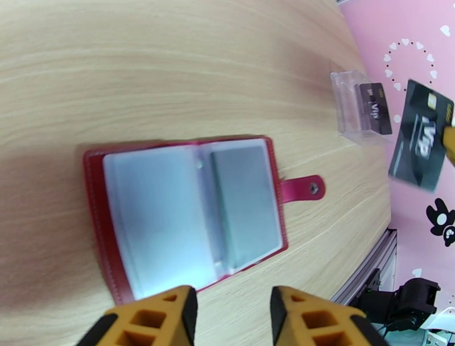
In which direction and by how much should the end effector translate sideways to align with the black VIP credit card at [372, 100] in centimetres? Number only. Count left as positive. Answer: -22.9
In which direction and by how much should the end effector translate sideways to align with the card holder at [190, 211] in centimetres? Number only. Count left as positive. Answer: 2.7
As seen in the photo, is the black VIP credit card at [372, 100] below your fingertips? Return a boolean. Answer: False
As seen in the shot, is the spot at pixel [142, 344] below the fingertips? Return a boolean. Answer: True
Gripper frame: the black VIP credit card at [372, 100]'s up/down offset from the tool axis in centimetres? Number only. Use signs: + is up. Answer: 4.9
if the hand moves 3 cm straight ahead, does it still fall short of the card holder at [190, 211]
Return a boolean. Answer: True
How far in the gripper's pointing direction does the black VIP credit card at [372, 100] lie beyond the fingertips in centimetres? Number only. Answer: 28.1
